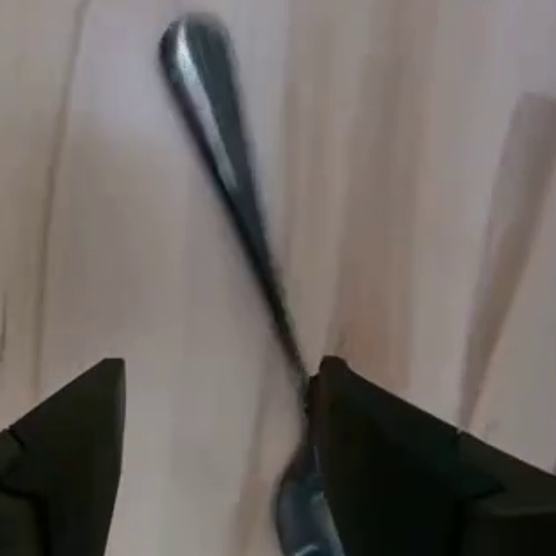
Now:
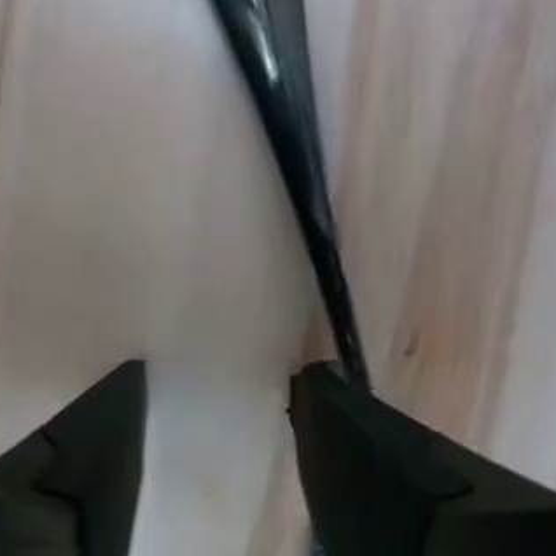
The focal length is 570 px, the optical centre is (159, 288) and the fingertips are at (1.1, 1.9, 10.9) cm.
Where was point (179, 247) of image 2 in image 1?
[174, 283]
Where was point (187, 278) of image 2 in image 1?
[181, 304]
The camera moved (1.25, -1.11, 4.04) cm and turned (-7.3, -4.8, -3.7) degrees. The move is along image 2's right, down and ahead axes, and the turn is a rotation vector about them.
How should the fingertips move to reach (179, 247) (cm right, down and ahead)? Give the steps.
Match in image 1: (174, 283)
Lens distortion: small
With the camera's turn undone = (174, 283) rotated by (7.3, 4.8, 3.7) degrees = (225, 212)
Shift in x = 225 - 179 = 46 px
Pixels from centre = 225 - 159 = 66 px
Depth = (focal length * move right - pixels from centre * move ahead) / shift = (570 * 1.25 - 66 * 4.04) / 46 = (712.5 - 266.64) / 46 = 445.86 / 46 = 9.7 cm
Right of the camera = (x - centre x) * depth / focal length = (179 - 159) * 9.7 / 570 = 0.3 cm
Down from the camera = (y - centre y) * depth / focal length = (247 - 288) * 9.7 / 570 = -0.7 cm
Offset = (right, down, depth) - fingertips = (0.3, -0.7, 9.7) - (1.1, 1.9, 10.9) = (-0.8, -2.6, -1.2) cm
Is that point where the fingertips would close? no
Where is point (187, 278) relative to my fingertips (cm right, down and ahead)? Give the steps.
Match in image 1: (181, 304)
Lens distortion: small
With the camera's turn undone = (181, 304) rotated by (7.3, 4.8, 3.7) degrees = (231, 234)
Shift in x = 231 - 187 = 44 px
Pixels from centre = 231 - 159 = 72 px
Depth = (focal length * move right - pixels from centre * move ahead) / shift = (570 * 1.25 - 72 * 4.04) / 44 = (712.5 - 290.88) / 44 = 421.62 / 44 = 9.6 cm
Right of the camera = (x - centre x) * depth / focal length = (187 - 159) * 9.6 / 570 = 0.5 cm
Down from the camera = (y - centre y) * depth / focal length = (278 - 288) * 9.6 / 570 = -0.2 cm
Offset = (right, down, depth) - fingertips = (0.5, -0.2, 9.6) - (1.1, 1.9, 10.9) = (-0.6, -2.1, -1.3) cm
Is that point where the fingertips would close? no
